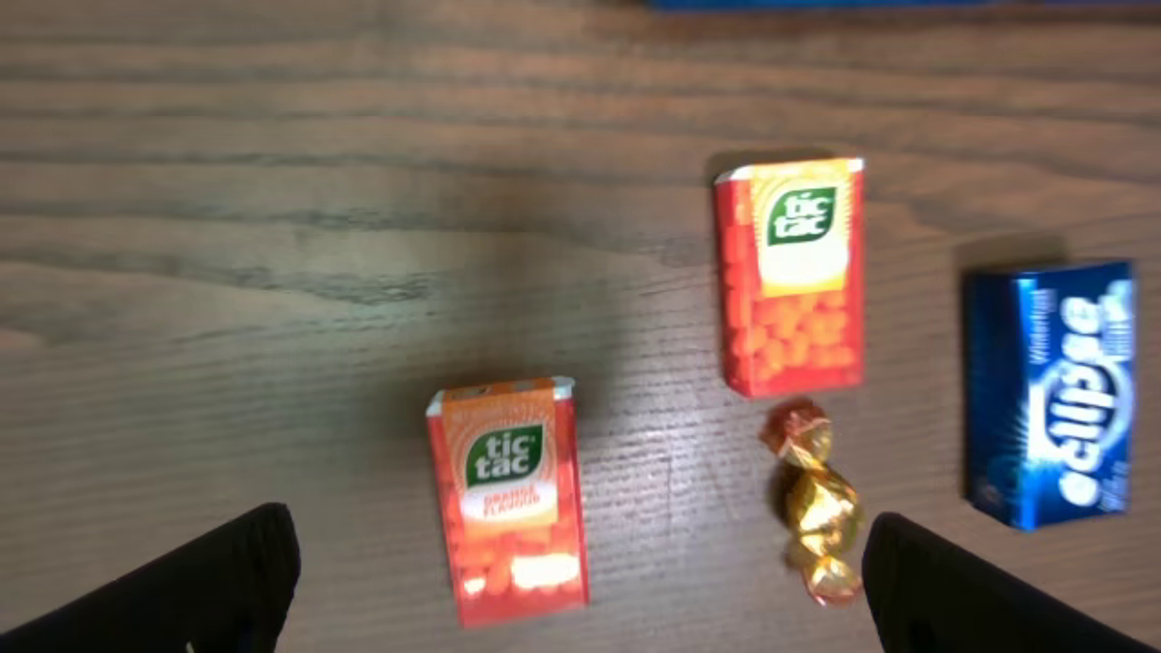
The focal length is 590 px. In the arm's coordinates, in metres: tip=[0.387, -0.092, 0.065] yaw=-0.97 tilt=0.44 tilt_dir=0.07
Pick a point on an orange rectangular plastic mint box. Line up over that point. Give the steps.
Orange rectangular plastic mint box: pixel (510, 499)
Where the gripper would land: (529, 443)
Offset right in the image ≈ -0.005 m
Offset up in the image ≈ -0.016 m
Image right, in the arm's axes = (cos(yaw), sin(yaw)) = (cos(-0.97), sin(-0.97)) = (0.565, -0.825)
Image up, in the arm's axes = (-sin(yaw), cos(yaw)) = (0.825, 0.565)
Move = offset right * image right + offset up * image up = -0.005 * (0.565, -0.825) + (-0.016) * (0.825, 0.565) = (-0.016, -0.005) m
New position = tip + move = (0.387, -0.092) + (-0.016, -0.005) = (0.371, -0.097) m
Length of the move = sqrt((-0.016)^2 + (-0.005)^2) = 0.017 m
Lined up before the move (within 0.02 m)? 0.017 < 0.02, so yes
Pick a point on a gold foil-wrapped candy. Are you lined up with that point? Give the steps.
Gold foil-wrapped candy: pixel (815, 508)
Where the gripper would land: (529, 443)
Offset right in the image ≈ 0.085 m
Offset up in the image ≈ -0.023 m
Image right, in the arm's axes = (cos(yaw), sin(yaw)) = (cos(-0.97), sin(-0.97)) = (0.565, -0.825)
Image up, in the arm's axes = (-sin(yaw), cos(yaw)) = (0.825, 0.565)
Move = offset right * image right + offset up * image up = 0.085 * (0.565, -0.825) + (-0.023) * (0.825, 0.565) = (0.029, -0.083) m
New position = tip + move = (0.387, -0.092) + (0.029, -0.083) = (0.416, -0.175) m
Length of the move = sqrt(0.029^2 + (-0.083)^2) = 0.088 m
Lined up (within 0.02 m)? 0.088 >= 0.02, so no
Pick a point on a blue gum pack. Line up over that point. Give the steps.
Blue gum pack: pixel (1051, 389)
Where the gripper would land: (529, 443)
Offset right in the image ≈ 0.151 m
Offset up in the image ≈ 0.013 m
Image right, in the arm's axes = (cos(yaw), sin(yaw)) = (cos(-0.97), sin(-0.97)) = (0.565, -0.825)
Image up, in the arm's axes = (-sin(yaw), cos(yaw)) = (0.825, 0.565)
Move = offset right * image right + offset up * image up = 0.151 * (0.565, -0.825) + 0.013 * (0.825, 0.565) = (0.096, -0.117) m
New position = tip + move = (0.387, -0.092) + (0.096, -0.117) = (0.483, -0.209) m
Length of the move = sqrt(0.096^2 + (-0.117)^2) = 0.151 m
Lined up before the move (within 0.02 m)? 0.151 >= 0.02, so no
